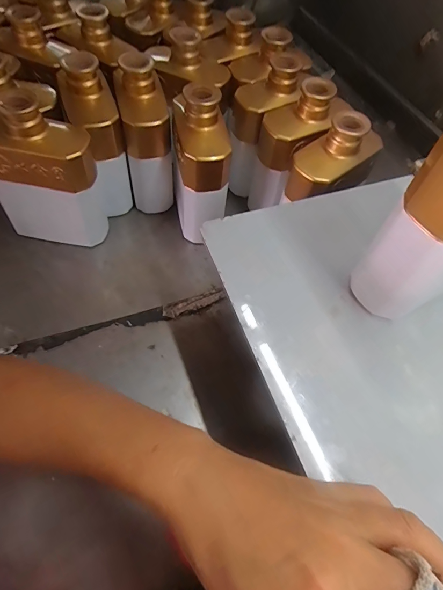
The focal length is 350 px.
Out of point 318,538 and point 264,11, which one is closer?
point 318,538

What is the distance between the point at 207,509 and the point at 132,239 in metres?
0.362

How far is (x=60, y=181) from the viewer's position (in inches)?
14.24

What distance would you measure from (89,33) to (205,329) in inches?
15.40

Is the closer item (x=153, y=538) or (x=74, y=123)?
(x=153, y=538)

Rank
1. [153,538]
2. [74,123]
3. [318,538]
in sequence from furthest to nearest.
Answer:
[74,123]
[153,538]
[318,538]

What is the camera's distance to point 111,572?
28.6 centimetres

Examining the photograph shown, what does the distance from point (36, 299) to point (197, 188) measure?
0.225 meters

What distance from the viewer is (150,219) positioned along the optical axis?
18.95 inches

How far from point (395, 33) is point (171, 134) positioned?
1.555 ft

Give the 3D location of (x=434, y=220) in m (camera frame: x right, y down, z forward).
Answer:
(0.124, -0.044, 0.206)

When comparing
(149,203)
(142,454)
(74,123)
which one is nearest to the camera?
(142,454)

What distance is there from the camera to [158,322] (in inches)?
15.81

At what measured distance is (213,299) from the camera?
0.423 m

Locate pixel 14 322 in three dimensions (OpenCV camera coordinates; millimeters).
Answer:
(-229, 30, 392)

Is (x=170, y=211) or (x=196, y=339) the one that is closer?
(x=196, y=339)

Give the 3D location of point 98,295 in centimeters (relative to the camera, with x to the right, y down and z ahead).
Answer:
(-14.6, 0.1, 41.9)

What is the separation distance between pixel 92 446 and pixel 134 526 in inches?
6.45

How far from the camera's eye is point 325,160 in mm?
356

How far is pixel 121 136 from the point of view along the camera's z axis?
1.207 feet

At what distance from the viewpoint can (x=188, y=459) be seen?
0.187m

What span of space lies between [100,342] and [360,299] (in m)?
0.268

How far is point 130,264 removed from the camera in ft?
1.455
